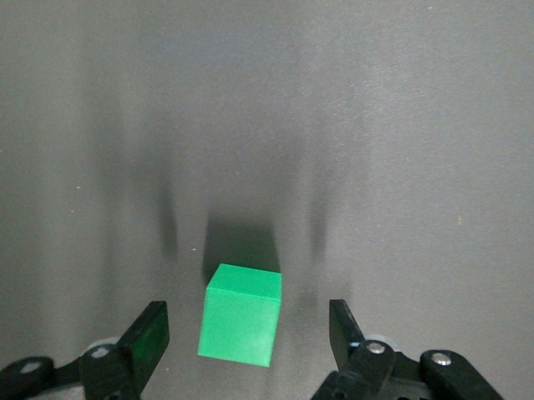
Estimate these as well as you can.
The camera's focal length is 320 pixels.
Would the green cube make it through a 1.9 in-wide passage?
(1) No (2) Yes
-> 2
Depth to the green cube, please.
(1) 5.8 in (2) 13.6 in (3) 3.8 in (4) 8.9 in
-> 1
